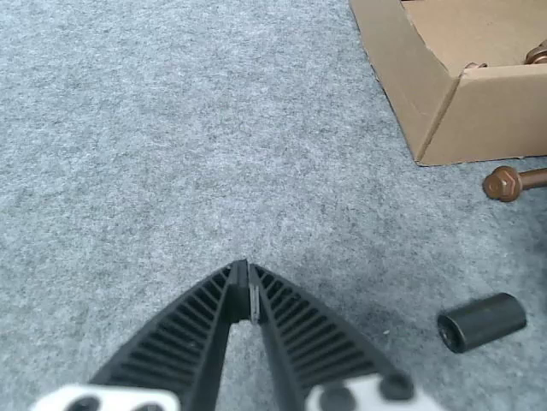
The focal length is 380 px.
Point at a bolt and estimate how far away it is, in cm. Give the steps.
Position in the image: (513, 181)
Endpoints: (514, 169), (514, 199)
Apparent span = 199 − 169 = 30 px
Real span ≈ 1.7 cm
Depth = focal length × real span / apparent span = 380 × 1.7 / 30 = 21.5 cm
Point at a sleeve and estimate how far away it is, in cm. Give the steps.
Position in the image: (483, 321)
Endpoints: (441, 336), (522, 305)
Apparent span = √((522 − 441)² + (336 − 305)²) = 87 px
Real span ≈ 3.8 cm
Depth = focal length × real span / apparent span = 380 × 3.8 / 87 = 16.6 cm
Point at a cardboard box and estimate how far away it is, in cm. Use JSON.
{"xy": [444, 86], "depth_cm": 19.8}
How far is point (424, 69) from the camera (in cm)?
21.1
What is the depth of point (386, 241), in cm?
21.2
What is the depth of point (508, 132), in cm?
22.3
